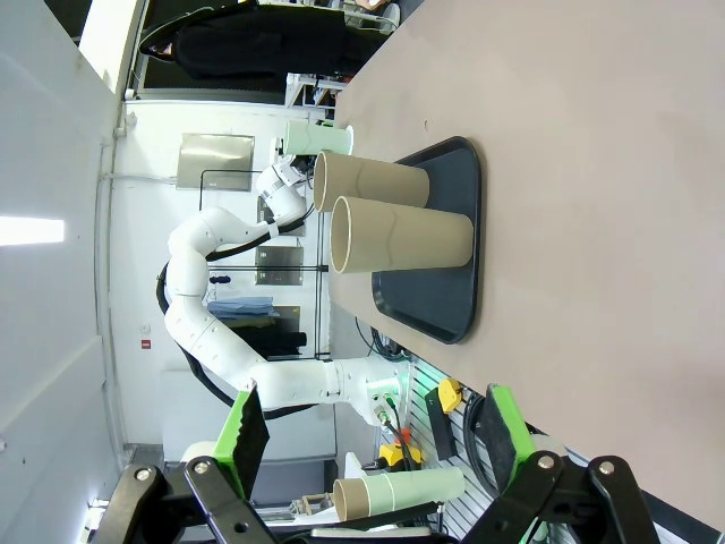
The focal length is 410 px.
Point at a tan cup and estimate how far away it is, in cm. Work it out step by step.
Location: (341, 175)
Opposite edges: (314, 181), (428, 181)
Size in the image = 428 - 314 = 114 px
True size: about 16.8 cm
Distance from the camera = focal length * true size / size in the image = 410 * 16.8 / 114 = 60.4 cm
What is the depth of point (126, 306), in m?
3.92
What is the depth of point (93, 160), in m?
3.33
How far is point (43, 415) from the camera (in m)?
2.27
